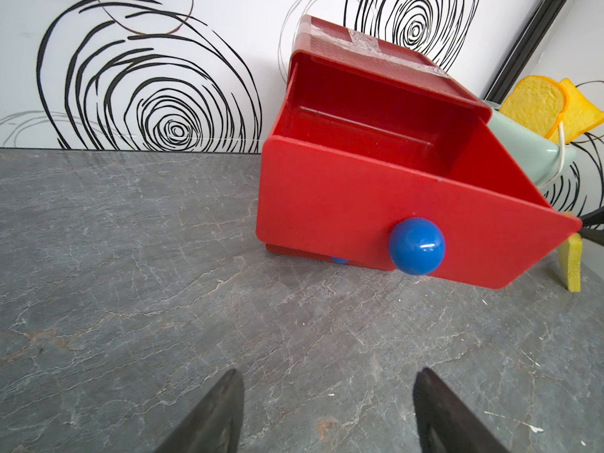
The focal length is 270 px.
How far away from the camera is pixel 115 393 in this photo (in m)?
0.231

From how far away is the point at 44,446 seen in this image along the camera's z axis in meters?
0.203

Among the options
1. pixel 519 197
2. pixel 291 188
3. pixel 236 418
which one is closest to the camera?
pixel 236 418

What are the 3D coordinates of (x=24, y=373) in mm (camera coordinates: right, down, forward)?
(-217, 108, 231)

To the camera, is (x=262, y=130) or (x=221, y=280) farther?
(x=262, y=130)

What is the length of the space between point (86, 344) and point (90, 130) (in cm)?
34.6

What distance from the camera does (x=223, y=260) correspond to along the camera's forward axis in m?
0.340

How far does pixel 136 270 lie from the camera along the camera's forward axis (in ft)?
1.016

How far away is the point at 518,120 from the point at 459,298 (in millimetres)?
373

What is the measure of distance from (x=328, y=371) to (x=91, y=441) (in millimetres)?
189

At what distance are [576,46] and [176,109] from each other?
82.5 centimetres

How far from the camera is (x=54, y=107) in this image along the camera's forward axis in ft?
1.397

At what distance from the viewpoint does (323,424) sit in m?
0.236

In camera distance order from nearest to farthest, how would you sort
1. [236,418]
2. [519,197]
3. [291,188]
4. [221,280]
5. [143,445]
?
[236,418] → [291,188] → [519,197] → [143,445] → [221,280]

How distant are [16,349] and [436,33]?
0.777m

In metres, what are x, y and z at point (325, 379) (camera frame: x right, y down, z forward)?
(0.025, 0.142, 0.262)

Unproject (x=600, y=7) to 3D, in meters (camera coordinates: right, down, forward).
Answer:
(0.603, -0.415, 0.482)

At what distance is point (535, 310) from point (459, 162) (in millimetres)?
309

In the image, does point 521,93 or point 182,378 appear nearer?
point 182,378

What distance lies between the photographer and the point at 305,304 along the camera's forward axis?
0.317 m

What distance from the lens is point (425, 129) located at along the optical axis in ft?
0.917

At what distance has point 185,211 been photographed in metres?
0.385

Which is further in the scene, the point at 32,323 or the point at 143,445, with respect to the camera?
the point at 32,323
